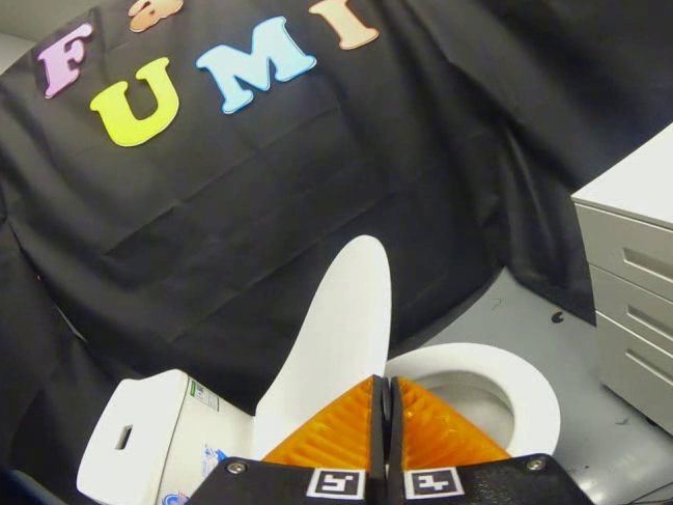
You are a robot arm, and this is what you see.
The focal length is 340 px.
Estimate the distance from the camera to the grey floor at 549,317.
808 millimetres

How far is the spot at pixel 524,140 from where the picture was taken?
921 millimetres

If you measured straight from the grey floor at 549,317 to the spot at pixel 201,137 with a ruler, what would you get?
1258 millimetres

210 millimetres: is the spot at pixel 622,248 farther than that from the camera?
Yes

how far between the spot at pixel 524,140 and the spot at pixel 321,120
676 millimetres

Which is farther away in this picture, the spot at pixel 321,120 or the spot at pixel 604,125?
The spot at pixel 321,120

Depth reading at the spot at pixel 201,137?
1015 millimetres

